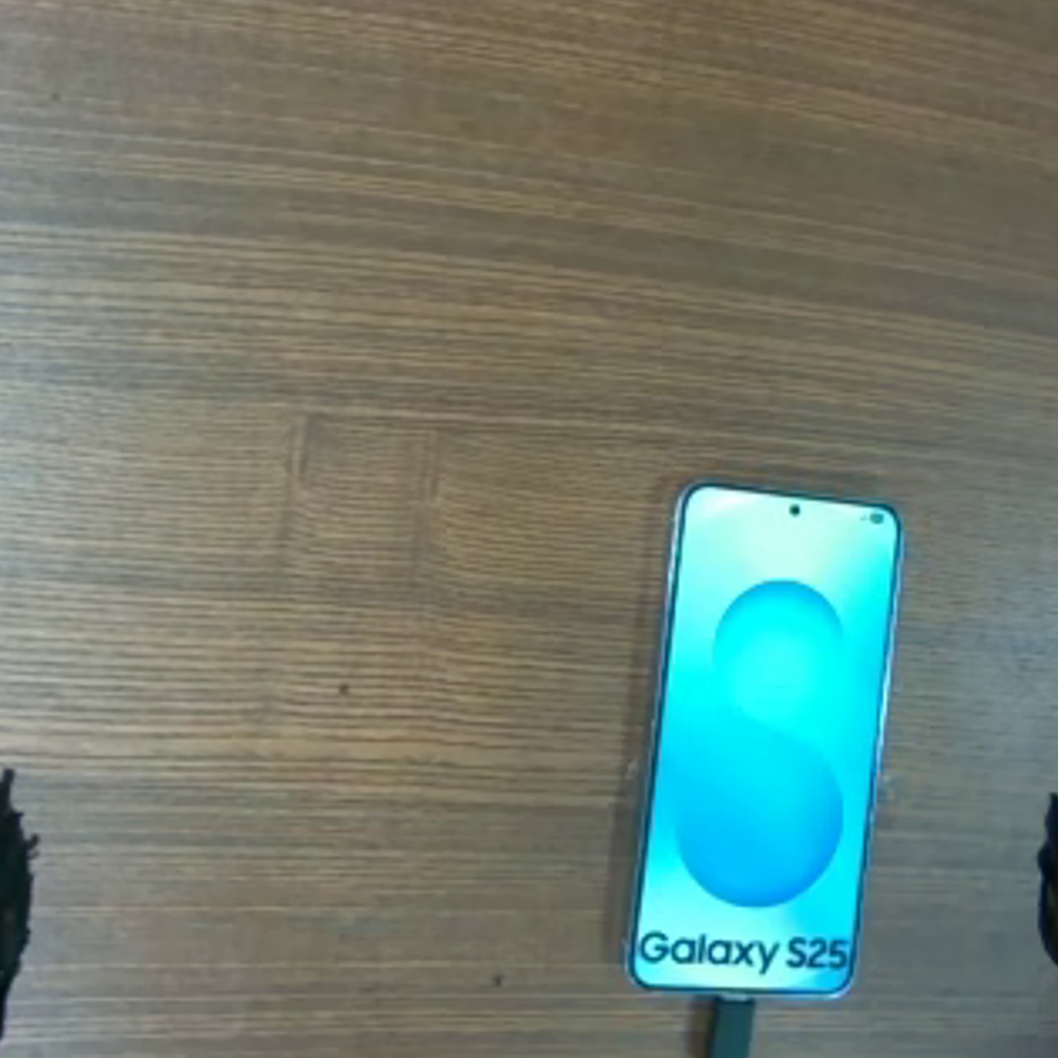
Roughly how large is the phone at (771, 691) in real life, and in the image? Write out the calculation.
Real size ≈ 14.4 cm
Edges: (738, 991), (794, 494)
Size in pixels = √((794 - 738)² + (991 - 494)²) = 500 px
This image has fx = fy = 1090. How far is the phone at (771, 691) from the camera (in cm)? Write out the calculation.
Depth = focal length × real size / size in pixels = 1090 × 14.4 / 500 = 31.4 cm
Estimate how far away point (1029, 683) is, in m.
0.34
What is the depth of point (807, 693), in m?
0.32
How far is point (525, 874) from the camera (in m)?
0.31
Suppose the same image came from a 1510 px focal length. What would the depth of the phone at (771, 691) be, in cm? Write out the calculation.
Depth = focal length × real size / size in pixels = 1510 × 14.4 / 500 = 43.5 cm
